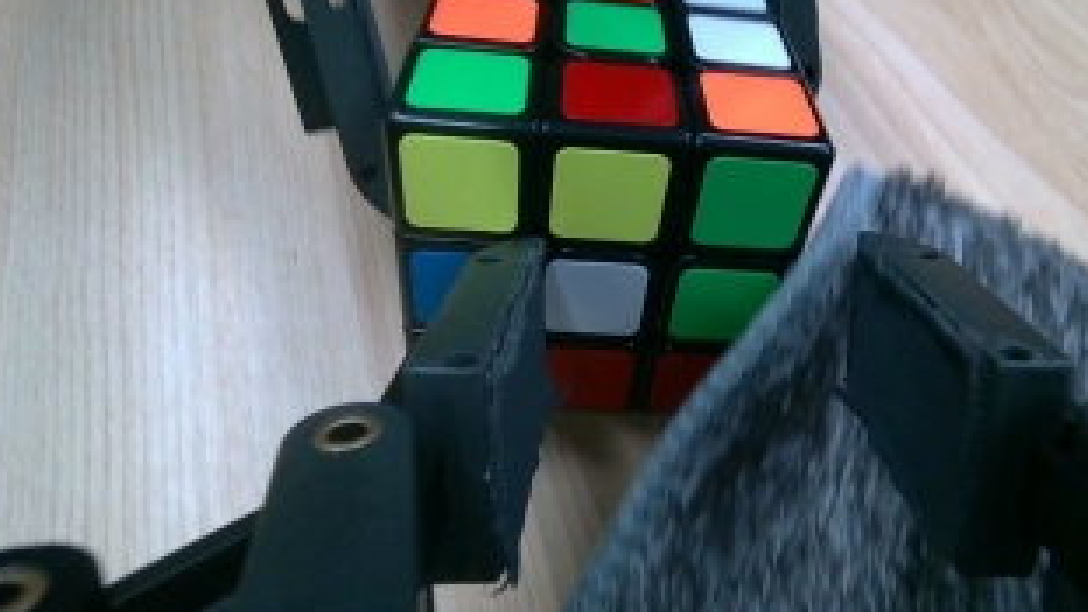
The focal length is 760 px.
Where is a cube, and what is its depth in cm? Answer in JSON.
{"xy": [603, 169], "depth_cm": 8.9}
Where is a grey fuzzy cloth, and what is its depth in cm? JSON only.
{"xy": [806, 554], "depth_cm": 11.4}
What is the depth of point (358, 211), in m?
0.16
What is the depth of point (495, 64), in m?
0.09
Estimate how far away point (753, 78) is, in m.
0.10
